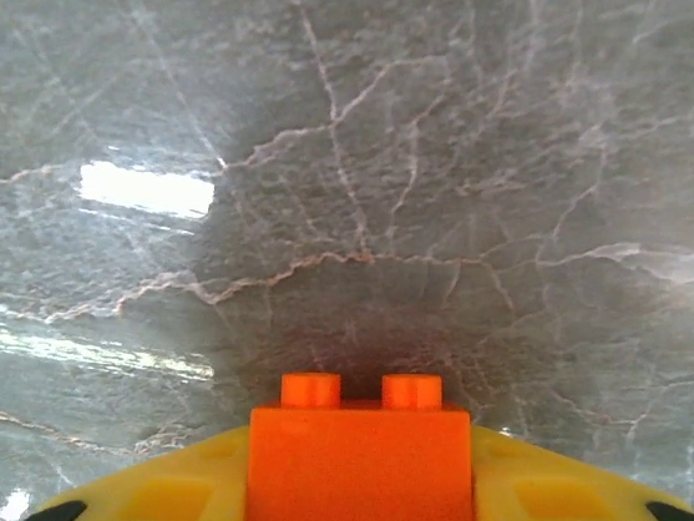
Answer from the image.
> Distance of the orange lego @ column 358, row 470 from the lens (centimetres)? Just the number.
6.7
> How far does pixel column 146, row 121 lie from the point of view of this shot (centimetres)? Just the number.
6.4
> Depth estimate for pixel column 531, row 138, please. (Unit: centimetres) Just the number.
6.1
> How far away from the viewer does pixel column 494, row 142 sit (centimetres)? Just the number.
6.2
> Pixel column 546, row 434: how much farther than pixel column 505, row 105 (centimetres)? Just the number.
2.8
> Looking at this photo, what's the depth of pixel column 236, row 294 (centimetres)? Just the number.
7.7
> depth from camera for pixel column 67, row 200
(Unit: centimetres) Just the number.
7.1
